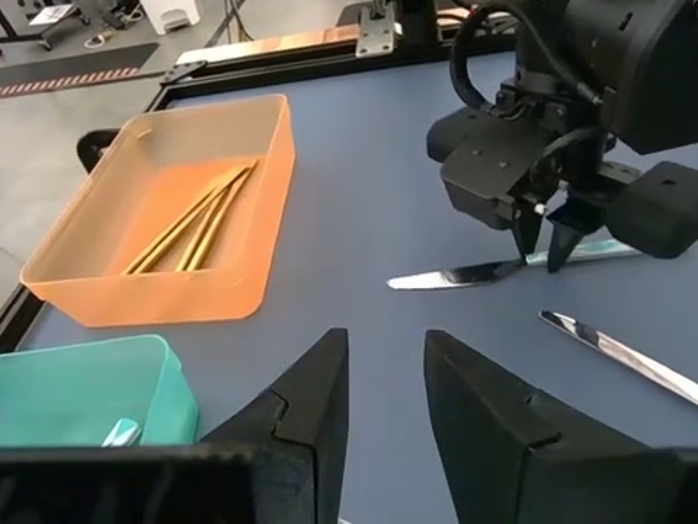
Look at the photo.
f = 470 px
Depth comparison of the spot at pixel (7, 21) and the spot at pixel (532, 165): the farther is the spot at pixel (7, 21).
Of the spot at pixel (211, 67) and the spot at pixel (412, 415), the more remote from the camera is the spot at pixel (211, 67).
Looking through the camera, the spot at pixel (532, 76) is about 25.6 cm away.
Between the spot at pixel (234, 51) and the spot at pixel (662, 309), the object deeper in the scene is the spot at pixel (234, 51).
